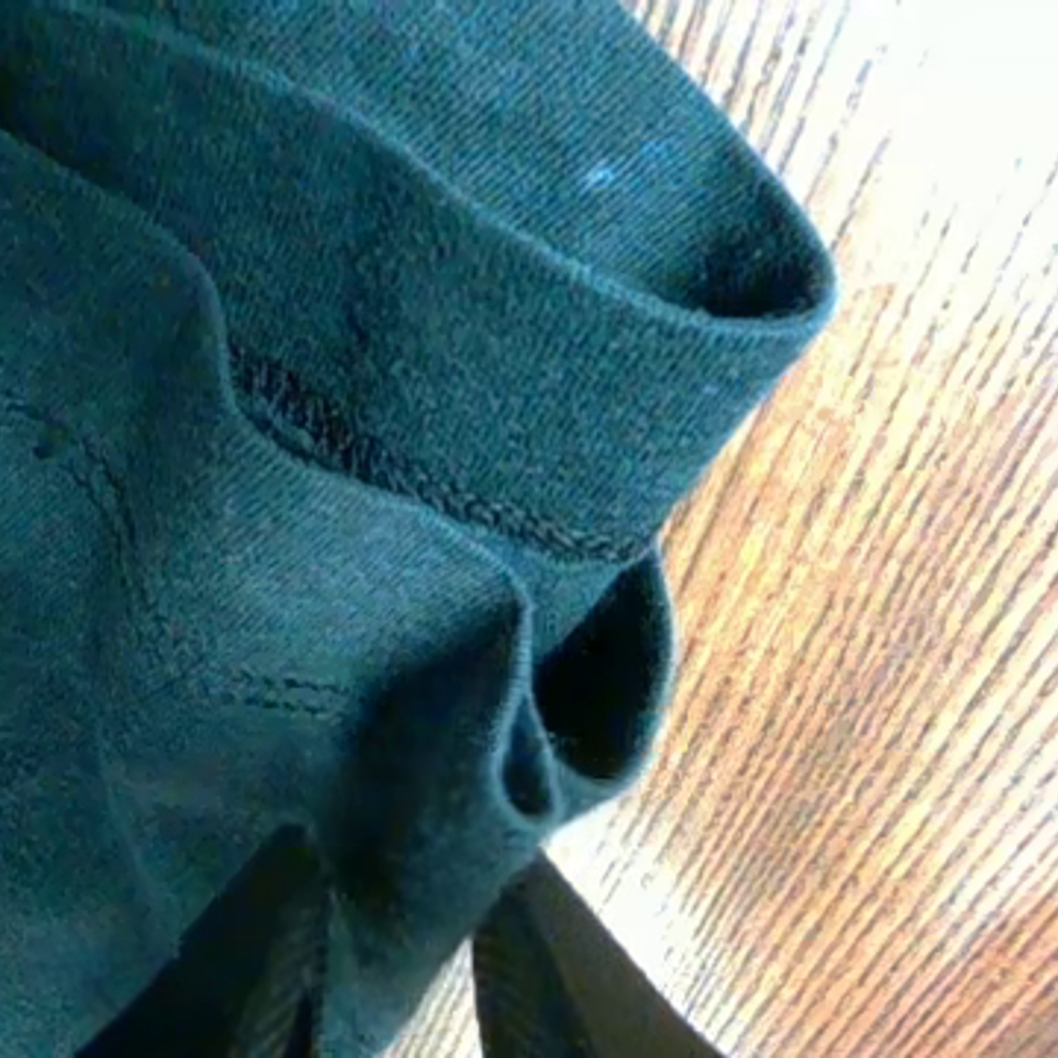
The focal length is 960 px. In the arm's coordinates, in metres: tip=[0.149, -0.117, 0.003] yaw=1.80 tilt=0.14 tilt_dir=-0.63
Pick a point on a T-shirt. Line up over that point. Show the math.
T-shirt: pixel (121, 368)
Going straight down, the gripper lands at: (395, 875)
Error right in the picture ≈ -0.023 m
Error up in the picture ≈ 0.050 m
Picture right, in the arm's axes = (cos(yaw), sin(yaw)) = (cos(1.80), sin(1.80)) = (-0.227, 0.974)
Picture up, in the arm's axes = (-sin(yaw), cos(yaw)) = (-0.974, -0.227)
Move = error right × picture right + error up × picture up = -0.023 × (-0.227, 0.974) + 0.050 × (-0.974, -0.227) = (-0.043, -0.034) m
New position = tip + move = (0.149, -0.117) + (-0.043, -0.034) = (0.106, -0.151) m
Length of the move = √((-0.043)² + (-0.034)²) = 0.055 m
Already lined up (within 0.02 m)? 0.055 ≥ 0.02, so no
